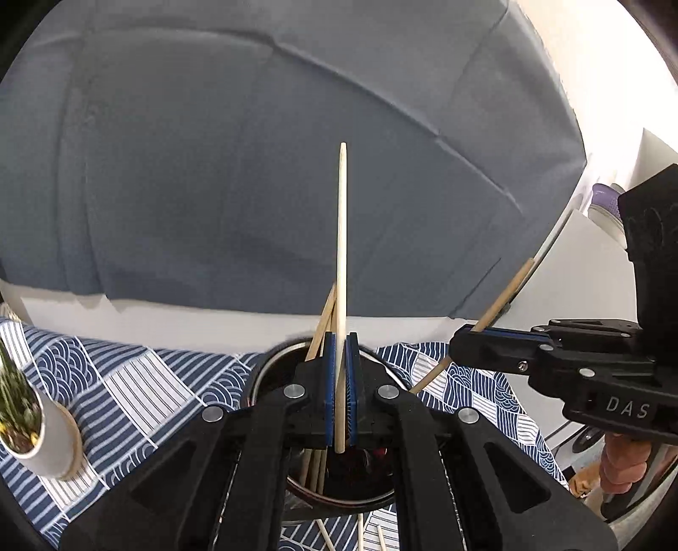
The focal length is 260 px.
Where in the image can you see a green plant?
[29, 419]

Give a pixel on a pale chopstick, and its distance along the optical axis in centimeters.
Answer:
(341, 263), 14.3 centimeters

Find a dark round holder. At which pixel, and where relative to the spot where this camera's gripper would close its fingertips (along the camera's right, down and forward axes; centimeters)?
(271, 364), offset (-3.5, 1.1, -0.3)

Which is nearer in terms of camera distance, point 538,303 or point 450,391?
point 450,391

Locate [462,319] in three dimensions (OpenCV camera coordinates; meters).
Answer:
(0.336, 0.118, 0.643)

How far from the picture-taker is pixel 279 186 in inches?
9.67

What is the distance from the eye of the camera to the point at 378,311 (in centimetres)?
45.8

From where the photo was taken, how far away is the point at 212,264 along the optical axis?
0.275 metres

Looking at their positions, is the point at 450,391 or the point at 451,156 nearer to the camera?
the point at 451,156

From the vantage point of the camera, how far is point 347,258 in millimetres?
346

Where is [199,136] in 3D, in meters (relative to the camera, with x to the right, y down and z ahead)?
(-0.122, -0.123, 0.182)

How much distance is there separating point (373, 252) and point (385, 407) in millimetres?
296

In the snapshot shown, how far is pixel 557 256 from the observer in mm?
605

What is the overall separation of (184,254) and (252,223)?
0.086 meters

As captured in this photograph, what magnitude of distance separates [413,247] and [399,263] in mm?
33

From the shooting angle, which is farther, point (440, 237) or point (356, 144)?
point (440, 237)

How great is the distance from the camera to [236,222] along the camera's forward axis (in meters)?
0.255

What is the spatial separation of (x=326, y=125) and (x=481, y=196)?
0.278 meters

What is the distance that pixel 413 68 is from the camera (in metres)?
0.200

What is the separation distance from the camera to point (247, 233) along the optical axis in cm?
26.8
